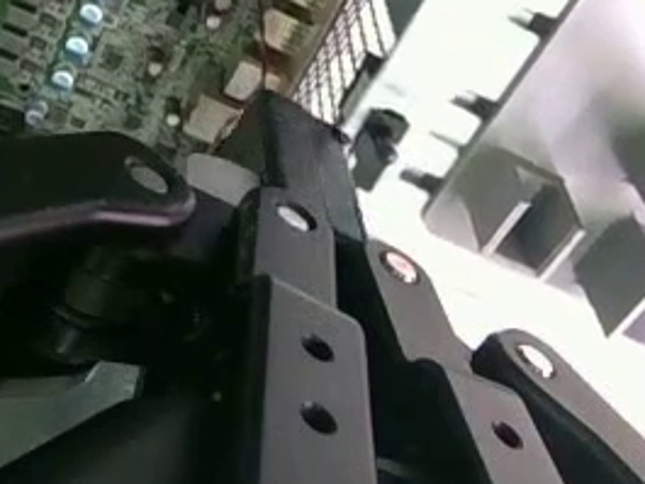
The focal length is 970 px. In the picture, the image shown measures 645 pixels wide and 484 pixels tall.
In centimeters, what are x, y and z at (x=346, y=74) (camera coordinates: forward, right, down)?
(26.8, 0.6, -4.7)

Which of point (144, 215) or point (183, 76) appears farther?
point (183, 76)

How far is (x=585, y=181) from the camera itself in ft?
1.34

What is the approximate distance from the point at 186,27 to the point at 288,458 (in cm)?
28.9

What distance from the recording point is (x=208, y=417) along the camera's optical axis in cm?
9.1

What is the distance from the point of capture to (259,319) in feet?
0.32

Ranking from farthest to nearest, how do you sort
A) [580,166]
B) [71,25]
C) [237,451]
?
[580,166] → [71,25] → [237,451]

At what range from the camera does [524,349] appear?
127 millimetres

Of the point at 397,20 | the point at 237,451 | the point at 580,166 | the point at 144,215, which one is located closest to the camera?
the point at 237,451

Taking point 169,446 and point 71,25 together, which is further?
point 71,25

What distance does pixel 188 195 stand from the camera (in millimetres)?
118

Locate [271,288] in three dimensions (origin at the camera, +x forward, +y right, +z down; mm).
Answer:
(102, -6, 5)

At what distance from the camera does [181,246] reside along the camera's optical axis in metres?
0.12

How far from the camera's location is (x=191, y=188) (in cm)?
12.0

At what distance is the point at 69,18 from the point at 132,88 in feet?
0.12

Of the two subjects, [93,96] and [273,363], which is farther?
[93,96]

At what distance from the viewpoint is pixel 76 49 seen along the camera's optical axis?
341 millimetres

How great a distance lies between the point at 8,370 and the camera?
10.6 cm

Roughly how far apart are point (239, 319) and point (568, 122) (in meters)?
0.32

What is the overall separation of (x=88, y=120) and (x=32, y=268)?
10.86 inches

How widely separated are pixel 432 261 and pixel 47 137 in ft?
1.10

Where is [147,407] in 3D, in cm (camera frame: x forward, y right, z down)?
(8.9, -1.6, 1.5)
